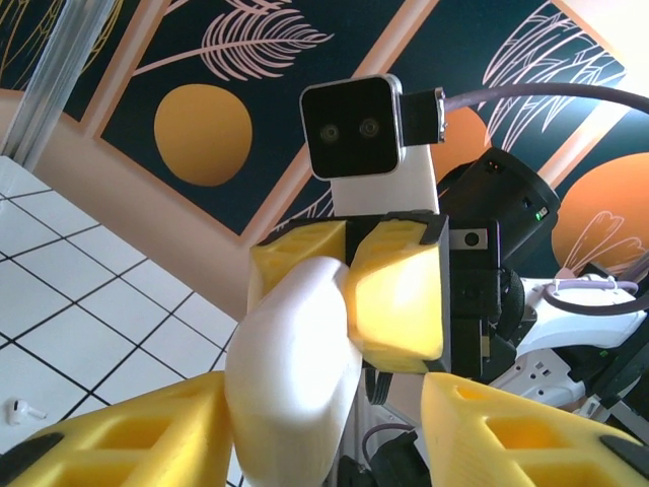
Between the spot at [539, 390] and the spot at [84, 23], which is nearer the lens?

the spot at [539, 390]

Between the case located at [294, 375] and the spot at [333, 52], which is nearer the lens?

the case located at [294, 375]

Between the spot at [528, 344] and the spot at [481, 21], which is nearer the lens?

the spot at [528, 344]

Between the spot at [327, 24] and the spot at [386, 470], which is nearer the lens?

the spot at [386, 470]

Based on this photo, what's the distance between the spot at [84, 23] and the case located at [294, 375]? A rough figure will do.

around 79 centimetres

